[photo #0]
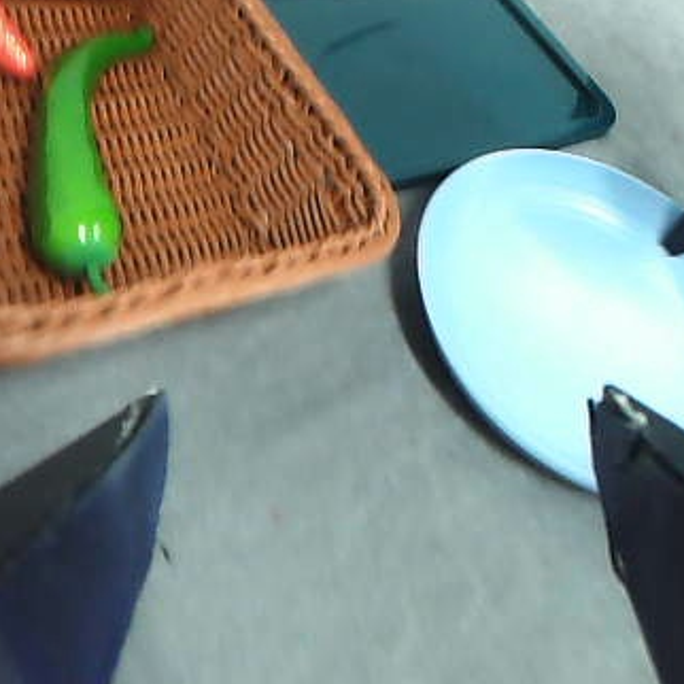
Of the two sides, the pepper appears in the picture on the left.
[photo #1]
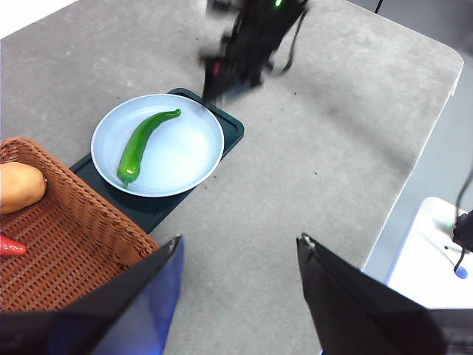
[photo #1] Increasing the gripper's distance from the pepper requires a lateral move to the right.
